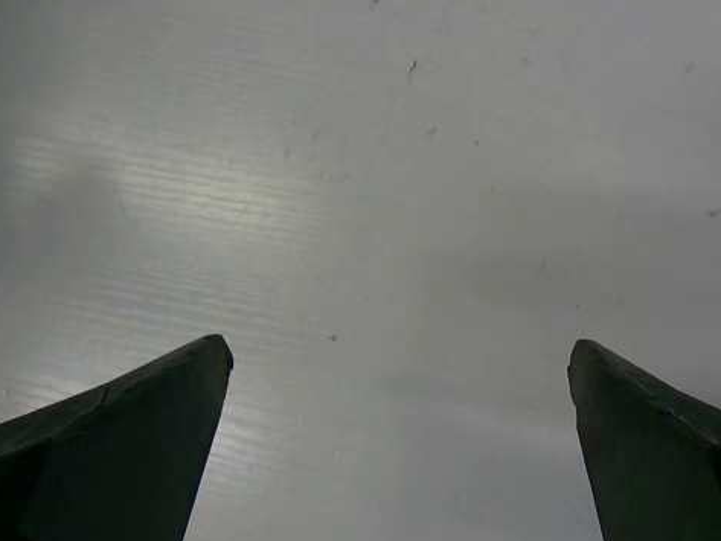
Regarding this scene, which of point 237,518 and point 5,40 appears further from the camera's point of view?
point 5,40

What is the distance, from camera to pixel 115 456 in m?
0.101

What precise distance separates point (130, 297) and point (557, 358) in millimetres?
188

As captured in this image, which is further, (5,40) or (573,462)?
(5,40)

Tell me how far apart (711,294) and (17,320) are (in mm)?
305

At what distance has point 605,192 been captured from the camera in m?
0.251

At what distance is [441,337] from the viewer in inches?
10.09

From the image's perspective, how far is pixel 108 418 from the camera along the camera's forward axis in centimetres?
9.9

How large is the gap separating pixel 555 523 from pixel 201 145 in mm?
225

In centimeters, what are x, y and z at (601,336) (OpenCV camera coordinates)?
(10.3, 2.8, 24.8)

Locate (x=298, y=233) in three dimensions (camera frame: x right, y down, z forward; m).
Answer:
(-0.027, -0.016, 0.266)

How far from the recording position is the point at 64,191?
0.280 metres

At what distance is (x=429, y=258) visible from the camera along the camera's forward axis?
0.849 feet

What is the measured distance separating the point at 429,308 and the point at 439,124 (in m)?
0.081

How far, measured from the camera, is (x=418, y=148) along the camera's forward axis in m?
0.262

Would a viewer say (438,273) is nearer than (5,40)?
Yes

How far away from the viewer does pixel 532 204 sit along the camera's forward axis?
0.254 metres

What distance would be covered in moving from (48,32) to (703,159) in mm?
298

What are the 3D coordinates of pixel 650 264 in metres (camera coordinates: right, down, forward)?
(0.125, -0.003, 0.247)

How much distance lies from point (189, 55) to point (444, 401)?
0.190 metres

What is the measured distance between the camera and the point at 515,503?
0.249 m
